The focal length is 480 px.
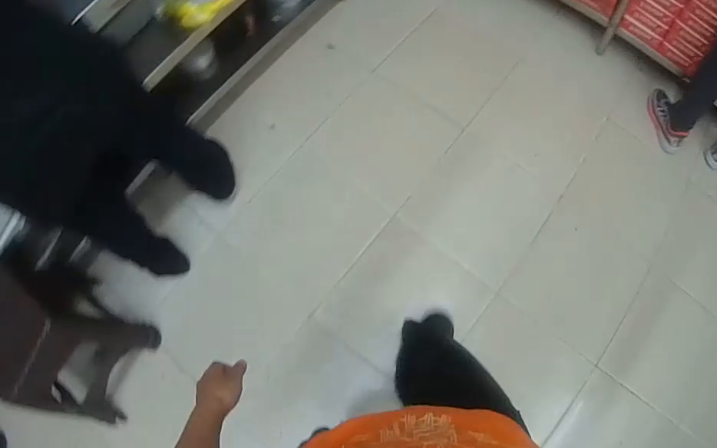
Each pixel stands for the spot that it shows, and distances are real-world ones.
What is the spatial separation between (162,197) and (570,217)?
130.5 centimetres

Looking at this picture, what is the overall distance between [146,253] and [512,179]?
3.893 feet

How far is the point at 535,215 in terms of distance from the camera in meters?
1.435

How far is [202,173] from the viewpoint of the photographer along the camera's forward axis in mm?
1415

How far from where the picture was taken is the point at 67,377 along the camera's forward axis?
1.065 metres

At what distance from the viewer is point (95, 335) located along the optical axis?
1264mm

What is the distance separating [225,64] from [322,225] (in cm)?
61.9

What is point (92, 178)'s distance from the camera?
1237mm

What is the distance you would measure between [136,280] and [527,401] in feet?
4.034

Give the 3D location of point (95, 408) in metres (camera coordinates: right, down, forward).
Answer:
(-0.775, 0.554, 1.169)

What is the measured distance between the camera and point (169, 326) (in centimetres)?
137.4

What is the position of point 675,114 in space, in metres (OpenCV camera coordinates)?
(1.190, -0.398, 1.451)

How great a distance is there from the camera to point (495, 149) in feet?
4.966

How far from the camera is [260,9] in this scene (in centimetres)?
150.0

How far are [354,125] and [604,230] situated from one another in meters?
0.908

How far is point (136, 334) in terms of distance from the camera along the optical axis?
1.328 m

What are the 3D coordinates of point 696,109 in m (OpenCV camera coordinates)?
(1.244, -0.405, 1.383)
